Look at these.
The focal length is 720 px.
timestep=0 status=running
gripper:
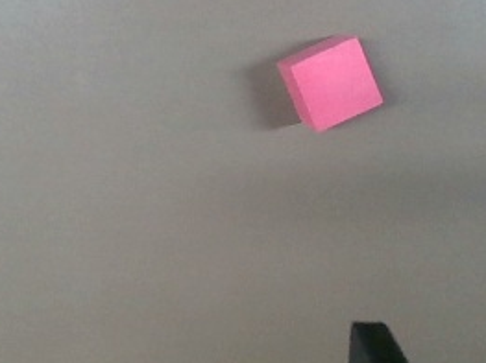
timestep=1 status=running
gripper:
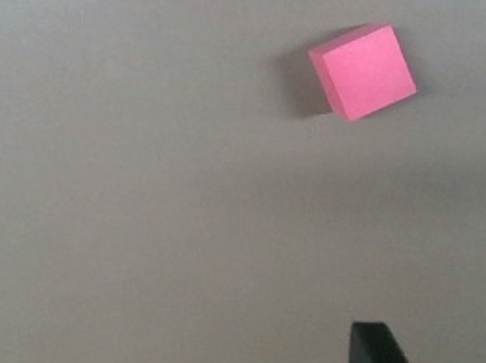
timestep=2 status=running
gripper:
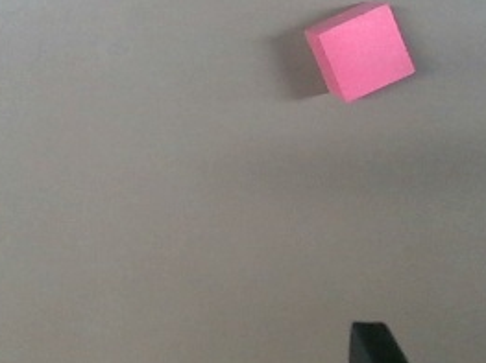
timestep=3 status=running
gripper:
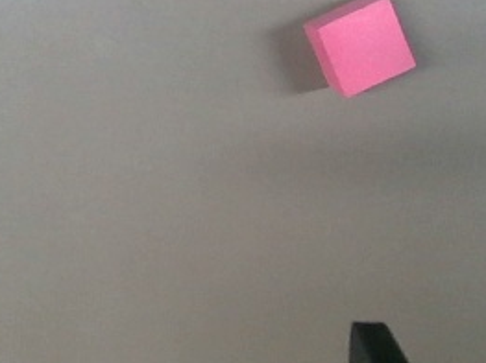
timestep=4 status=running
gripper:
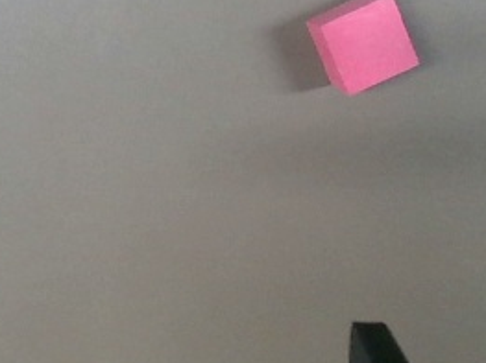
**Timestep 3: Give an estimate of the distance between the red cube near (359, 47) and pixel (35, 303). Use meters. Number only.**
0.361

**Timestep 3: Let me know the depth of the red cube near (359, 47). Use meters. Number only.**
0.549

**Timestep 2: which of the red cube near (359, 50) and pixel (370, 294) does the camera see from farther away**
pixel (370, 294)

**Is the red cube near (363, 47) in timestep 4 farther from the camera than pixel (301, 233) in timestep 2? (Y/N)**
N

